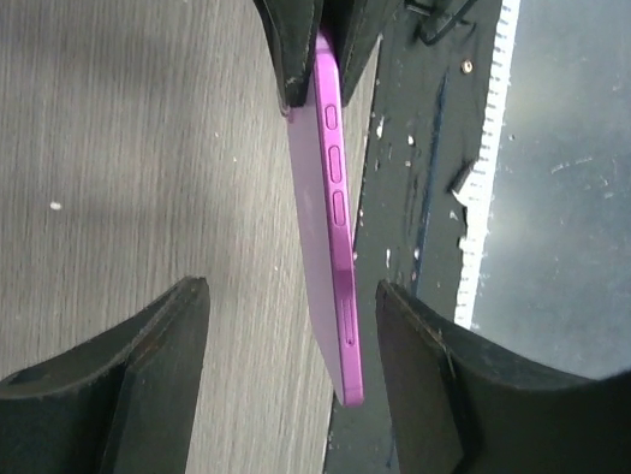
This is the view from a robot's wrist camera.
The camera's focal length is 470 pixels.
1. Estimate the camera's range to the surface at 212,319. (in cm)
Estimated at 29.4 centimeters.
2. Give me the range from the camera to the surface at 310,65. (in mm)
Its depth is about 133 millimeters.
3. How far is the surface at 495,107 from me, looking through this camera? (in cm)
Estimated at 38.2 centimeters.
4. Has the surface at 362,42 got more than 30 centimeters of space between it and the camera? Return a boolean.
False
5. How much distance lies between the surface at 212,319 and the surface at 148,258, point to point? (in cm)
5.6 centimeters
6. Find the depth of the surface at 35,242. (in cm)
That's 24.1 centimeters.
